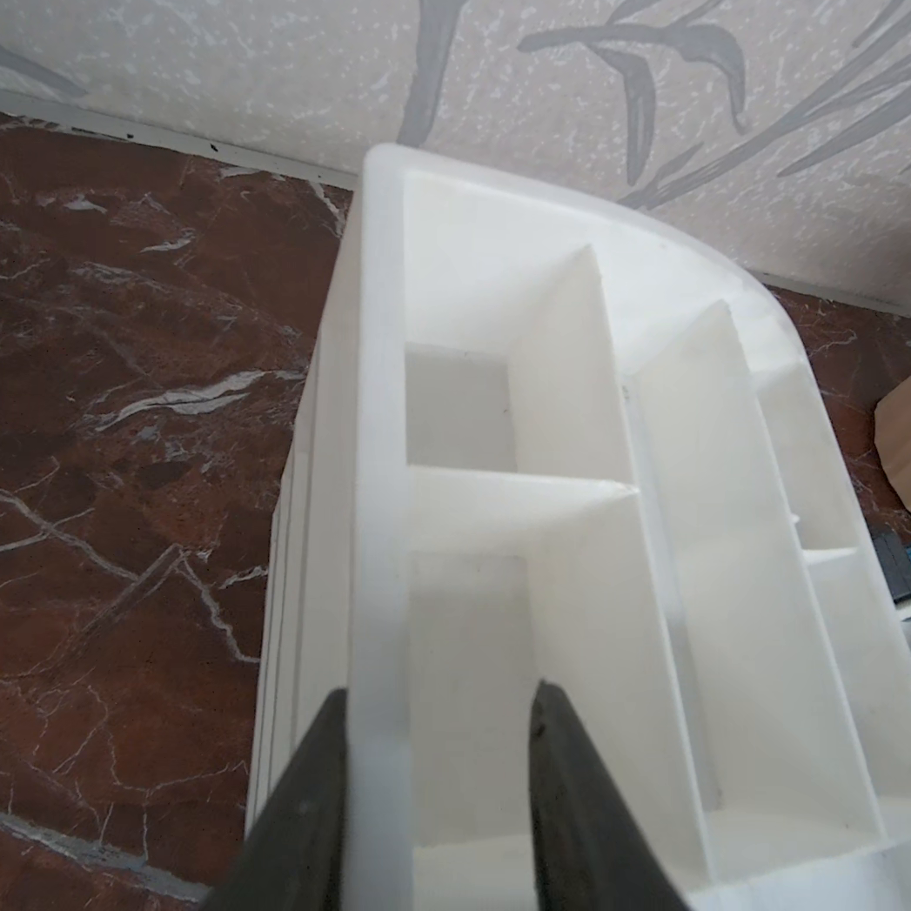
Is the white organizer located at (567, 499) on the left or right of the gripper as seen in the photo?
Easy: right.
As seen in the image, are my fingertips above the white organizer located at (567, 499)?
No.
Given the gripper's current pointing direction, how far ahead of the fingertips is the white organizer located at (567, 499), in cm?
Looks like 6.7 centimeters.
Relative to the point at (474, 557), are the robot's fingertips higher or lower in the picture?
The robot's fingertips are lower in the picture.
